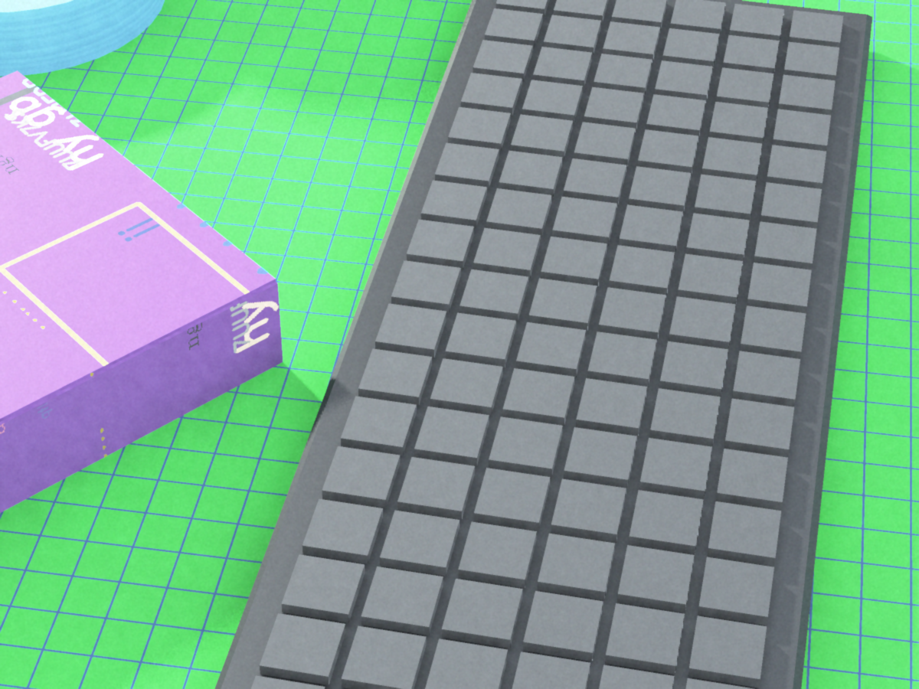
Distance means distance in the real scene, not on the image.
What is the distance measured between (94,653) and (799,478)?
178mm

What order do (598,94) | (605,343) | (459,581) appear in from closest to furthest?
(459,581)
(605,343)
(598,94)

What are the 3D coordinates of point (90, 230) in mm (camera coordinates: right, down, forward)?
(-100, -31, 581)

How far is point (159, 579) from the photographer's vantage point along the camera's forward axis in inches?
20.59

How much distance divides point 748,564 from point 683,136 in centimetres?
17.4

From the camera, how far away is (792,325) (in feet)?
1.872

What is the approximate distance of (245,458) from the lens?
1.822ft

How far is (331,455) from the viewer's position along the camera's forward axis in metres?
0.536

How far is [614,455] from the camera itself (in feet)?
1.747

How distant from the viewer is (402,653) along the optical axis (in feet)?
1.586

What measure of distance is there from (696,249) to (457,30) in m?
0.154

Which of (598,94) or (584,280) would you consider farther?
(598,94)

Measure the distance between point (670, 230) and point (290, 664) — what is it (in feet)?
0.614

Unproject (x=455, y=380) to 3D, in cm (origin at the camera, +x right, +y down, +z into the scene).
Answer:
(-0.1, 0.9, 55.3)

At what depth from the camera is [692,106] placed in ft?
2.125

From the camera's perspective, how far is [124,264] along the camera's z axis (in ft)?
1.870

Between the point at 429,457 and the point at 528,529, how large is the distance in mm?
34

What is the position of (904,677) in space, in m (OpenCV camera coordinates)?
(0.105, 0.078, 0.501)

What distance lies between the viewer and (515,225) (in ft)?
1.979

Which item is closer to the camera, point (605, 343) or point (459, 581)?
point (459, 581)

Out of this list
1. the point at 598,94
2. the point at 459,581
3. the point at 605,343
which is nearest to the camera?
the point at 459,581

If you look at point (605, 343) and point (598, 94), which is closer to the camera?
point (605, 343)
